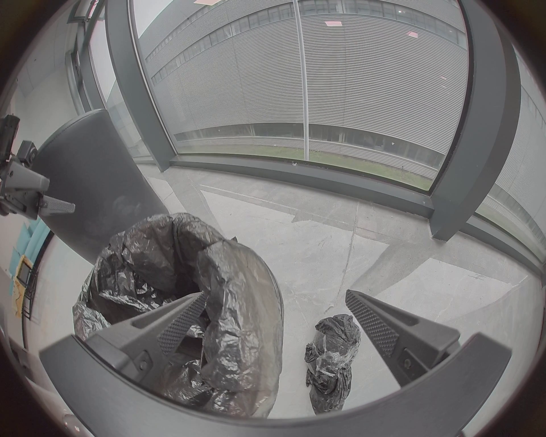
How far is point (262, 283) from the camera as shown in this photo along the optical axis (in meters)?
0.113

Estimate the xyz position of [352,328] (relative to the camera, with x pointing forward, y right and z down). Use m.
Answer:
(0.168, 0.120, 0.160)

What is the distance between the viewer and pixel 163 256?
14.9 centimetres

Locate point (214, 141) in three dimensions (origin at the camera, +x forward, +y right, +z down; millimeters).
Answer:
(661, -285, -393)

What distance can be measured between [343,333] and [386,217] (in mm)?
355

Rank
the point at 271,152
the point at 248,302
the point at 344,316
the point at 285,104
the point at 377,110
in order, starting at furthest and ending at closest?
1. the point at 271,152
2. the point at 285,104
3. the point at 377,110
4. the point at 344,316
5. the point at 248,302

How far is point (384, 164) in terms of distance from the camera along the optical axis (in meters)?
0.395

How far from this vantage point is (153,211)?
35.3 centimetres

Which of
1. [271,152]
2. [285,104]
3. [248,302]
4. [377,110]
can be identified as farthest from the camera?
[271,152]

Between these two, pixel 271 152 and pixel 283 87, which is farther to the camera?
pixel 271 152

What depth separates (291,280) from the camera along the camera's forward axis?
1.021 feet

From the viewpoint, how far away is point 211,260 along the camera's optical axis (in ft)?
0.329

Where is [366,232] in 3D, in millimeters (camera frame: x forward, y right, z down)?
(352, 257, 35)

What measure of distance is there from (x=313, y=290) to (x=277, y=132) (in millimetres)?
527

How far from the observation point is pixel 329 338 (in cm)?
17.6

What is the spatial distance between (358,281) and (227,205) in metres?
0.451

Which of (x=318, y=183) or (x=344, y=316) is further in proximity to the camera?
(x=318, y=183)

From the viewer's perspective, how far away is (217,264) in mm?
96

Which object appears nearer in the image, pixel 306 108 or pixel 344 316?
pixel 344 316

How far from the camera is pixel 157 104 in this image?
593 mm

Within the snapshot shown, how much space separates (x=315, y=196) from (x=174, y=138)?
937 mm

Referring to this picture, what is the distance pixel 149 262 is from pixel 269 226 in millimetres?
308

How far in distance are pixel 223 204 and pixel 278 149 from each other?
0.305m
